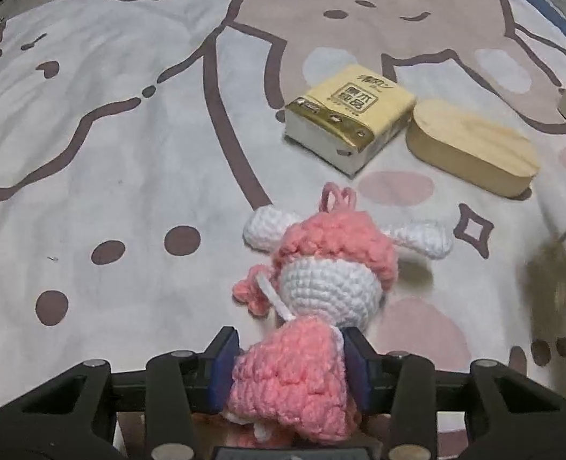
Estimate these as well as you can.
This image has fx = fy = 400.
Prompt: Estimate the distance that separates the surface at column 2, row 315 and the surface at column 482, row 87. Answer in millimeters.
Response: around 369 mm

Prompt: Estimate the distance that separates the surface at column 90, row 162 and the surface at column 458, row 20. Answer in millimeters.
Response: around 362 mm

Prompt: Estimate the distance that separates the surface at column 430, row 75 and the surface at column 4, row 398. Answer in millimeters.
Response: around 354 mm

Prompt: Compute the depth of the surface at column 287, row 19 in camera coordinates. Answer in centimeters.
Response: around 33.2 cm

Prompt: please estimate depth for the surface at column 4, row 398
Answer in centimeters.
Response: around 15.1 cm

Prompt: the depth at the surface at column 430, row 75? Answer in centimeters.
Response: around 28.6 cm

